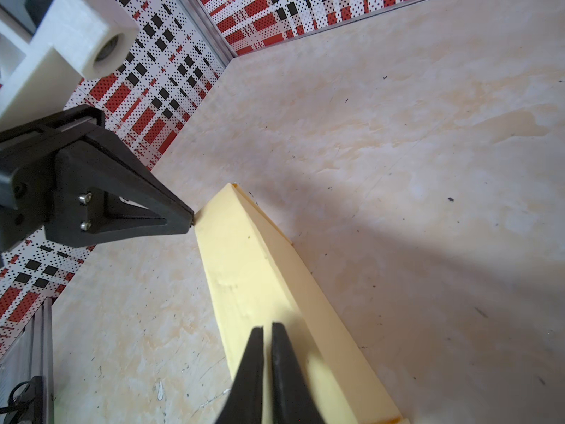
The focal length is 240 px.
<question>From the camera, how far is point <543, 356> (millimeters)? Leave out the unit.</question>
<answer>136</answer>
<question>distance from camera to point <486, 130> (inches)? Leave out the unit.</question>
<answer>8.1</answer>
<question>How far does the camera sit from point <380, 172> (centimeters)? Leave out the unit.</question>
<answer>23.7</answer>
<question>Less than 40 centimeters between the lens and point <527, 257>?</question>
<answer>Yep.</answer>
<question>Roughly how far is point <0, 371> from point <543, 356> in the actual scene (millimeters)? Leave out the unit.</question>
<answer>817</answer>
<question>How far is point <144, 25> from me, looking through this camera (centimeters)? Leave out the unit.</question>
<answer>52.8</answer>
